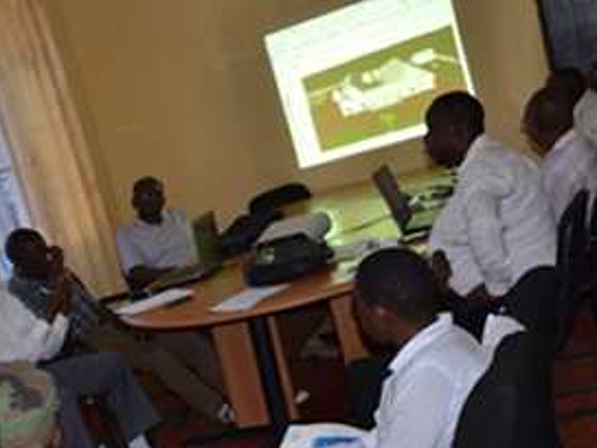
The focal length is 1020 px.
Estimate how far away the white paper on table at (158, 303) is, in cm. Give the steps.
Opposite edges: (116, 314), (192, 289)
Physical size ~ 33.4 cm
Size in pixels = sqrt((192 - 116)**2 + (314 - 289)**2) = 80 px
Depth = focal length * physical size / size in pixels = 1020 * 33.4 / 80 = 425.9 cm
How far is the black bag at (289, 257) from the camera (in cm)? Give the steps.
Opposite edges: (245, 269), (332, 249)
Physical size ~ 34.1 cm
Size in pixels = sqrt((332 - 245)**2 + (269 - 249)**2) = 89 px
Depth = focal length * physical size / size in pixels = 1020 * 34.1 / 89 = 390.8 cm
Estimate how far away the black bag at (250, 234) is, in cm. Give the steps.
Opposite edges: (222, 258), (270, 211)
Physical size ~ 33.1 cm
Size in pixels = sqrt((270 - 222)**2 + (258 - 211)**2) = 67 px
Depth = focal length * physical size / size in pixels = 1020 * 33.1 / 67 = 503.9 cm
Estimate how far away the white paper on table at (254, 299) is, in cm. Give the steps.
Opposite edges: (212, 310), (287, 284)
Physical size ~ 29.9 cm
Size in pixels = sqrt((287 - 212)**2 + (310 - 284)**2) = 79 px
Depth = focal length * physical size / size in pixels = 1020 * 29.9 / 79 = 386.1 cm
